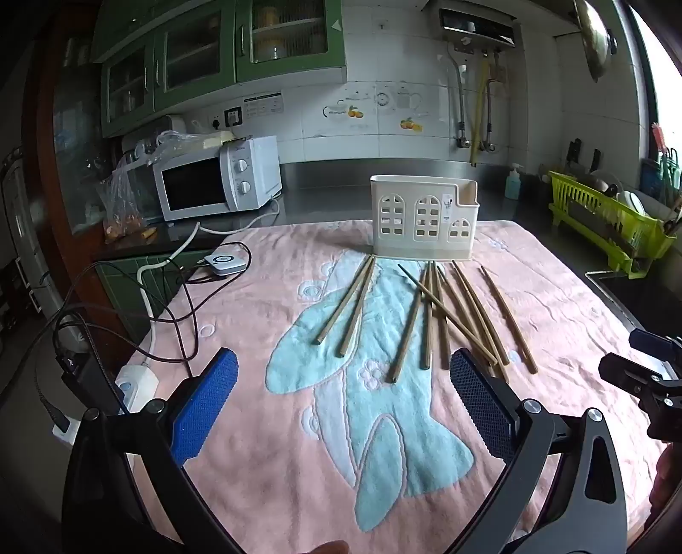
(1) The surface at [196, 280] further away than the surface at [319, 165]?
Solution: no
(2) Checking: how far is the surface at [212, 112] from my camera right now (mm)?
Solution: about 938 mm
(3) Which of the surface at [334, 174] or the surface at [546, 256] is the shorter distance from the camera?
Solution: the surface at [546, 256]
